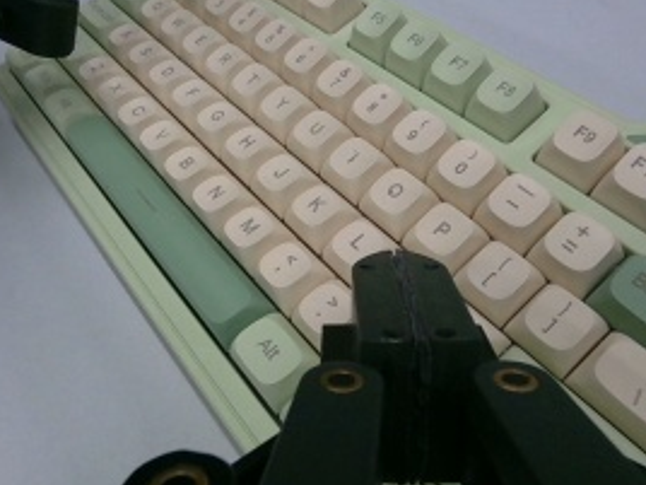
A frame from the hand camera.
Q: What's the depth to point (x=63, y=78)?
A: 223 millimetres
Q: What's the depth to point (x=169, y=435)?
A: 157 millimetres
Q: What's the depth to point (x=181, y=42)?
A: 218 millimetres
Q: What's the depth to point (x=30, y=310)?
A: 194 millimetres
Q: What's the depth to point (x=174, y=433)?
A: 157 millimetres
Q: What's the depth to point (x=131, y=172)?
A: 182 millimetres
